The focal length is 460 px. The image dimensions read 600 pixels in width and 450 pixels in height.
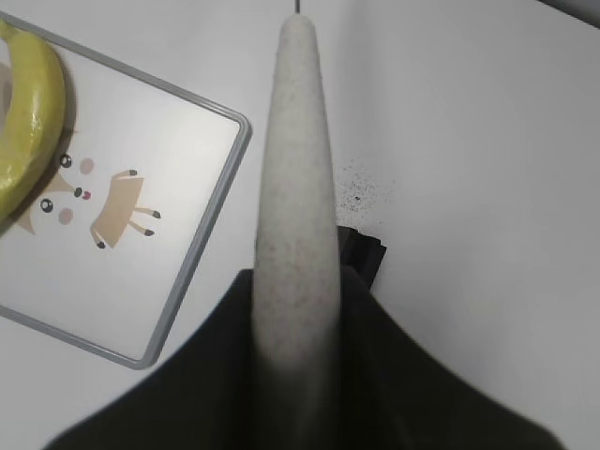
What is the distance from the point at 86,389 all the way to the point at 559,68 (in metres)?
0.474

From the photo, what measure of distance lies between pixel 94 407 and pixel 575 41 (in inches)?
19.79

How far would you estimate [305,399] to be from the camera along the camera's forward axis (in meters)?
0.088

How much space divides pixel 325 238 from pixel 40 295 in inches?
14.24

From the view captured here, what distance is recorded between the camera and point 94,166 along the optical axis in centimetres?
37.9

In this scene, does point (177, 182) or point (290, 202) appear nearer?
point (290, 202)

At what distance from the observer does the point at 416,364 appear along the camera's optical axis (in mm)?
76

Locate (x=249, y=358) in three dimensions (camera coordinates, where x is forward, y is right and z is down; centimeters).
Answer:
(9.0, -1.0, 3.0)

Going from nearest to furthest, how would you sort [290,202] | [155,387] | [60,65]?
[155,387]
[290,202]
[60,65]

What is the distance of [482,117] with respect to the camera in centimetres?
38.7

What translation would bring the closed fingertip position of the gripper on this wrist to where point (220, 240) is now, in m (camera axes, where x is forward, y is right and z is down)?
(0.265, -0.067, 0.002)

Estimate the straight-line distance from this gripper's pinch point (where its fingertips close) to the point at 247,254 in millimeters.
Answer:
269

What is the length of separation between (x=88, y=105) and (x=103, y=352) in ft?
0.663

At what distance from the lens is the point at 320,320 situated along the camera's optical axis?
3.62 inches

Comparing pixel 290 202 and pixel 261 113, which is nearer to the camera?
pixel 290 202

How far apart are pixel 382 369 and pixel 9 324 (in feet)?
1.329

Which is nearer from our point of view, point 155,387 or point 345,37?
point 155,387

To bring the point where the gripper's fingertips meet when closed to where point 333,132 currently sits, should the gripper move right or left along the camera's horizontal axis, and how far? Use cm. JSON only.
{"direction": "right", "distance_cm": 2.7}

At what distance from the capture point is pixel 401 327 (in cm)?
38.7

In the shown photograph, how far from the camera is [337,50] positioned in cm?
38.6

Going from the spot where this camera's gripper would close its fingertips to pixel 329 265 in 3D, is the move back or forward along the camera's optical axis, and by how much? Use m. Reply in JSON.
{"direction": "back", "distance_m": 0.024}

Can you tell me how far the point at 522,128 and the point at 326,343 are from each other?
0.358 meters

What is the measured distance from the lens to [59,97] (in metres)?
0.362

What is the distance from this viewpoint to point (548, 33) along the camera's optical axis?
1.274 ft

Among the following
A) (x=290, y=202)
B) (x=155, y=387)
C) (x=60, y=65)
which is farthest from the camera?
(x=60, y=65)

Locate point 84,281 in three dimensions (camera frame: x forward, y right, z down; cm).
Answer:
(37.9, -17.8, 6.0)

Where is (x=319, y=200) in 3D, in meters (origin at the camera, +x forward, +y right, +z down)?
(0.101, 0.004, -0.002)
